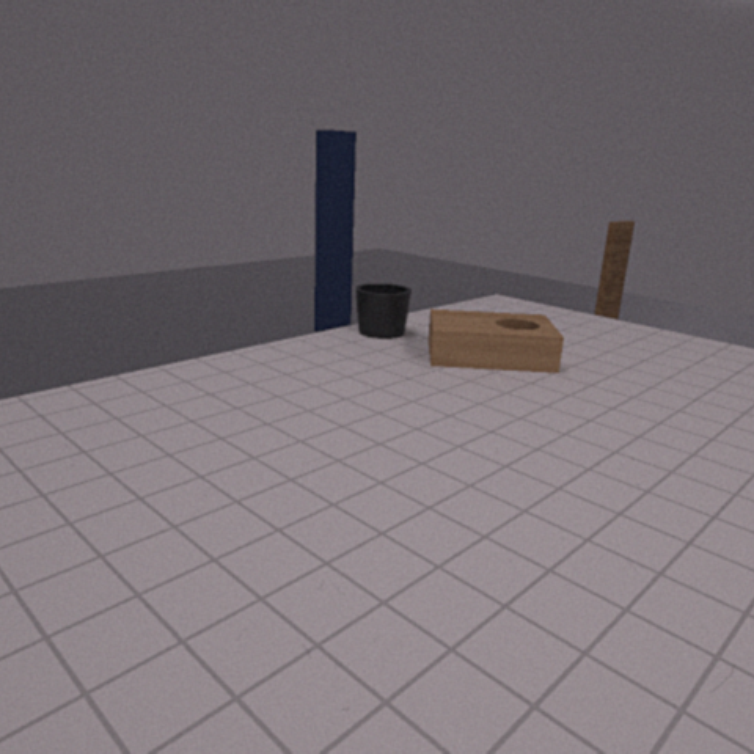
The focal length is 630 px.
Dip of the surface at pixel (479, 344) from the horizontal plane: 90°
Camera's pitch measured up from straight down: 71°
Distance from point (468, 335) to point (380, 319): 4 inches
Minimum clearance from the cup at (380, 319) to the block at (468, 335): 1 inch
